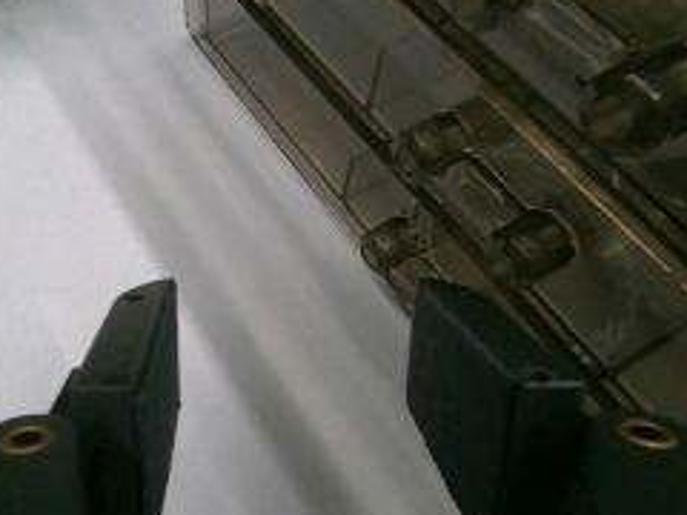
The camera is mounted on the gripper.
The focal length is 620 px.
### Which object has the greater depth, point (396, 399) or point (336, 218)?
point (336, 218)

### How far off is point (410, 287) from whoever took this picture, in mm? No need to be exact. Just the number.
152

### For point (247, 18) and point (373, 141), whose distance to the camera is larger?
point (247, 18)

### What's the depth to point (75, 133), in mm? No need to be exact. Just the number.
174

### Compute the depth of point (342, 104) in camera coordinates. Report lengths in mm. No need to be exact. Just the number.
146

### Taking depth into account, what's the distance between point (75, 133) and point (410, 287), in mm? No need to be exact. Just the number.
106

